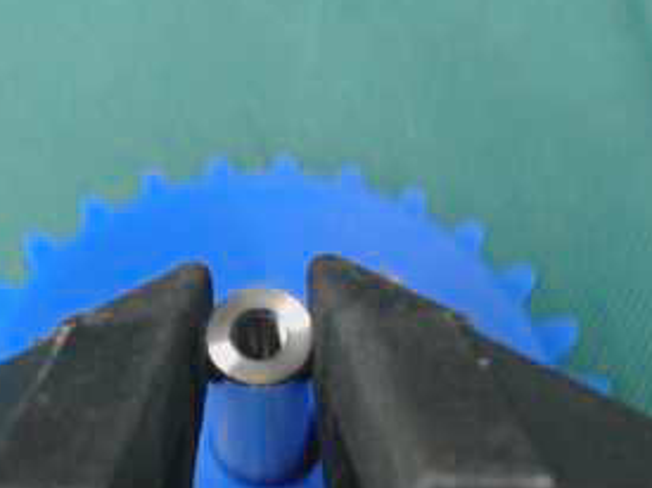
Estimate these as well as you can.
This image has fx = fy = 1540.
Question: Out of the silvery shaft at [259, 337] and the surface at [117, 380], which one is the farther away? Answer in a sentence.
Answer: That would be the silvery shaft at [259, 337].

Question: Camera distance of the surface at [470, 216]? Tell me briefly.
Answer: Depth: 229 millimeters.

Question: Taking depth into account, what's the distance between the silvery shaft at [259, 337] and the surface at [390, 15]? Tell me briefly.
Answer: Estimated: 97 millimeters.

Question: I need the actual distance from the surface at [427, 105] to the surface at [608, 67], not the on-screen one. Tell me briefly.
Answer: Best guess: 29 millimeters.

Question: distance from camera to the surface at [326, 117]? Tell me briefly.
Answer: 235 millimeters from the camera.

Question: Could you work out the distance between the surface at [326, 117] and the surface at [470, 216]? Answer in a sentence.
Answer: My estimate is 27 millimeters.

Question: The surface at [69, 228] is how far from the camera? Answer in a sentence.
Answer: I'd estimate 224 millimeters.

